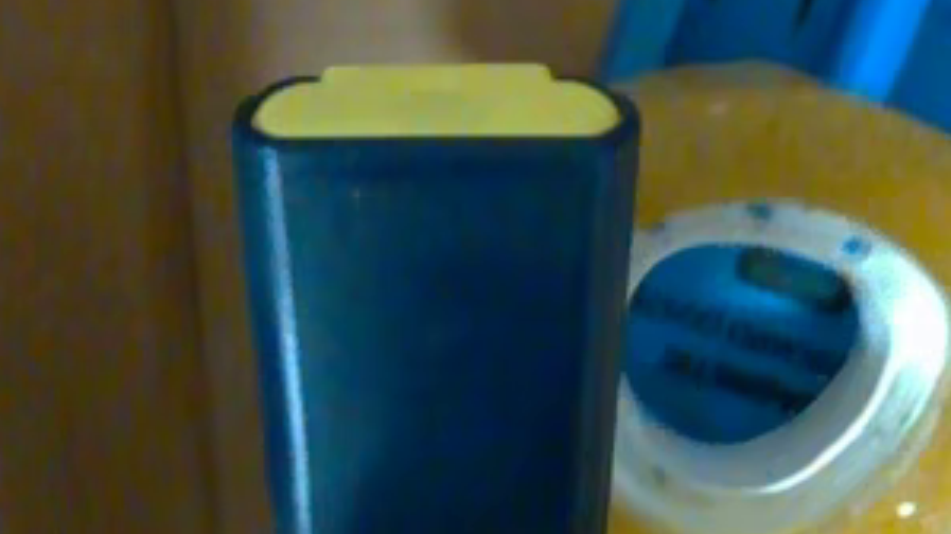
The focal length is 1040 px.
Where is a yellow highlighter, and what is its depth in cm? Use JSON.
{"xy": [437, 179], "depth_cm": 6.4}
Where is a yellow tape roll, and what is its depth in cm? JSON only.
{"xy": [755, 138], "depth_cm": 9.4}
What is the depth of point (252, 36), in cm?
13.5
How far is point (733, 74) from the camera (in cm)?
10.4
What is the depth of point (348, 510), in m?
0.073
